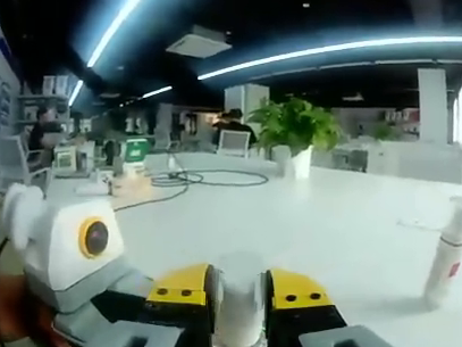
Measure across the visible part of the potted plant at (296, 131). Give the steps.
Real size: about 25.2 cm
Opposite edges: (273, 150), (324, 109)
Apparent size = sqrt((324 - 273)^2 + (150 - 109)^2) = 65 px
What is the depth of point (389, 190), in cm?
70.3
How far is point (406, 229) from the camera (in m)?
0.383
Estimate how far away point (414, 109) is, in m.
3.881
